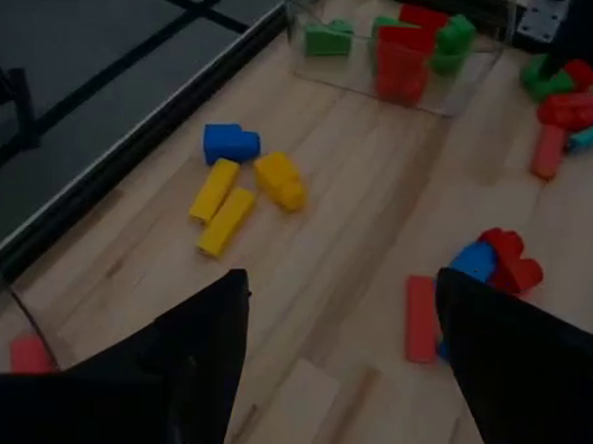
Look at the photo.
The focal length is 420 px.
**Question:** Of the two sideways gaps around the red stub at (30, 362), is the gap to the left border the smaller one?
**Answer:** Yes

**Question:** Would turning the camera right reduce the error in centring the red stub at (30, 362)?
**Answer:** No

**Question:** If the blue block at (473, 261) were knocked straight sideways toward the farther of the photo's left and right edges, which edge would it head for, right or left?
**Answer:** Left

